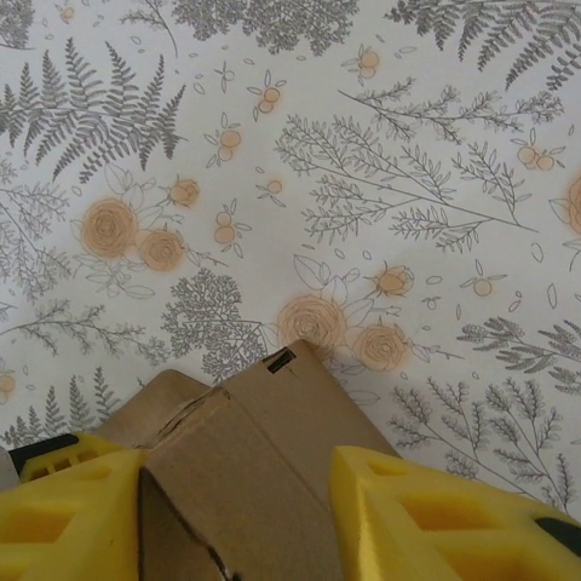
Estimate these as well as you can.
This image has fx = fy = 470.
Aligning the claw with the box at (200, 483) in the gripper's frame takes 0.009 m to the left and 0.010 m down.
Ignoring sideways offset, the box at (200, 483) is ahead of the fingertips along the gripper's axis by 0.006 m.
